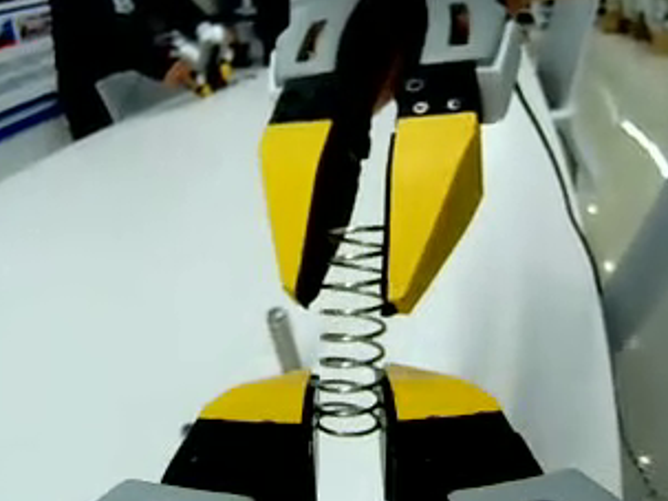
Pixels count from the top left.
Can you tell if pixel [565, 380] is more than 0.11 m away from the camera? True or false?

true

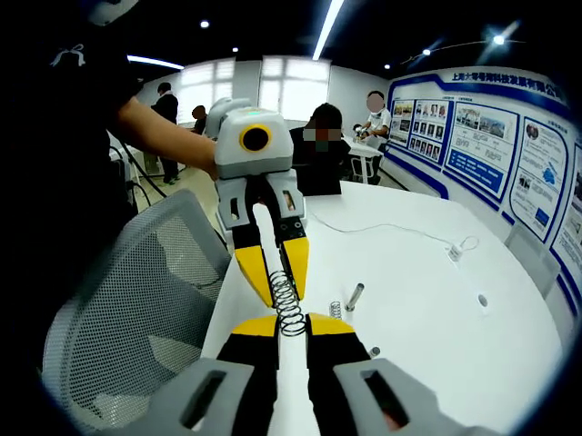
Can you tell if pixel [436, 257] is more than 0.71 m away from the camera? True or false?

false

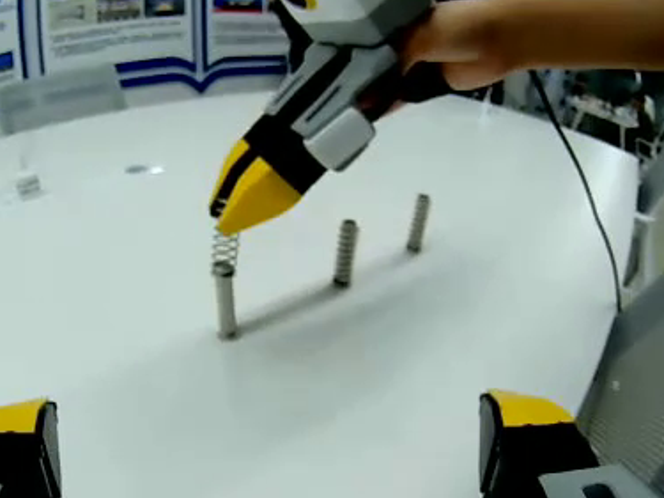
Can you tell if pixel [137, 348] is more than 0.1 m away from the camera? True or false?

true

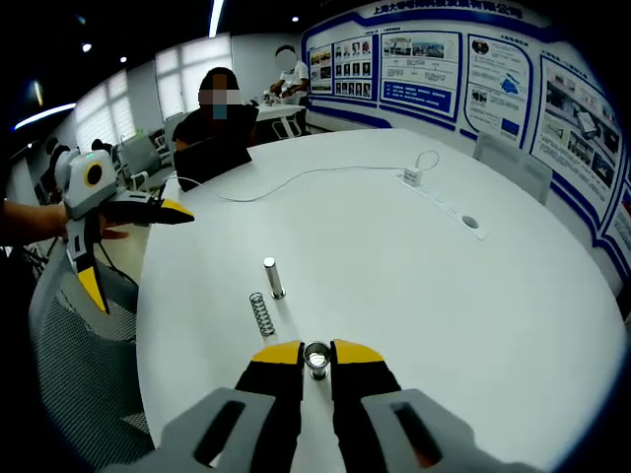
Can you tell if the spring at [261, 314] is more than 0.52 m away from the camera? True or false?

false

